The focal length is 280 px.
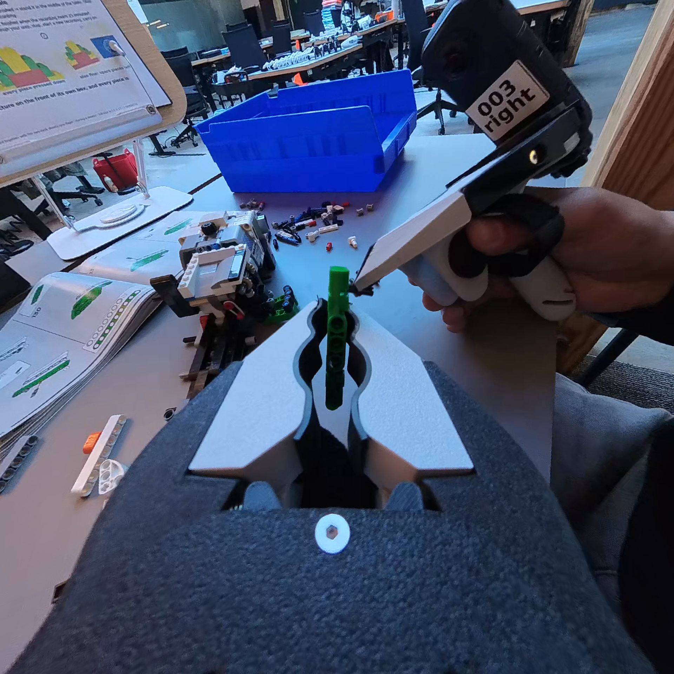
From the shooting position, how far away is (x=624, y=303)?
18.8cm

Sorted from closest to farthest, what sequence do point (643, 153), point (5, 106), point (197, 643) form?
point (197, 643)
point (5, 106)
point (643, 153)

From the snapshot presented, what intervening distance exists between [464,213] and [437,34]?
12.1 centimetres

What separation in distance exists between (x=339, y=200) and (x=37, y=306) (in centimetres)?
39.2

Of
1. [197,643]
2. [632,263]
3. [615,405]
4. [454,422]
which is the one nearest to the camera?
[197,643]

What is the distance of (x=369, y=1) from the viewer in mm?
3640

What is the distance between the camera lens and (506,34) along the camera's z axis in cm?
15.3

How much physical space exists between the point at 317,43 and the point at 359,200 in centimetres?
366.9

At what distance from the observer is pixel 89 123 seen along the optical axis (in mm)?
370

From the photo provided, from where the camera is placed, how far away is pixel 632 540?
0.198 metres

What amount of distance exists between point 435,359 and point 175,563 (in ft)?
0.625

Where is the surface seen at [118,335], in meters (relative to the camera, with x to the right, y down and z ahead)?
(-0.209, -0.001, 0.271)

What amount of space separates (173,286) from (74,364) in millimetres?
146

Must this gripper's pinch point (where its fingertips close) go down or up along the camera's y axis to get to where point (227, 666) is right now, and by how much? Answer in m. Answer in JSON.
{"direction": "down", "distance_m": 0.058}

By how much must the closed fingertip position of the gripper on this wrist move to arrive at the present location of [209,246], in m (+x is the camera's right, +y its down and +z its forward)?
(-0.112, -0.066, 0.096)

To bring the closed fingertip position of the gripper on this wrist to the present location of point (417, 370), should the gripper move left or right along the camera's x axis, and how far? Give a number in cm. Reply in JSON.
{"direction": "right", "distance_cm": 2.7}

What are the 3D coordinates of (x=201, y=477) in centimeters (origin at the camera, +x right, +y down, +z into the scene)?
(-3.0, 3.1, 6.3)

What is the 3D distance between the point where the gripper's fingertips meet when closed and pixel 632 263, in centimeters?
17.7

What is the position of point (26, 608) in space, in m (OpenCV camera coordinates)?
(-0.163, 0.142, 0.148)

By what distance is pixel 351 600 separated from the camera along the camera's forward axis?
0.042m

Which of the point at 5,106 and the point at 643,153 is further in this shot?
the point at 643,153

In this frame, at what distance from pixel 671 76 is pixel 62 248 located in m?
1.005

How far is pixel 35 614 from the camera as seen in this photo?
0.480 ft

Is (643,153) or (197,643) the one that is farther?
(643,153)

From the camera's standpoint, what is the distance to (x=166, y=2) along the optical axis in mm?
4658

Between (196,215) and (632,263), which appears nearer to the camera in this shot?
(632,263)

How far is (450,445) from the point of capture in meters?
0.069
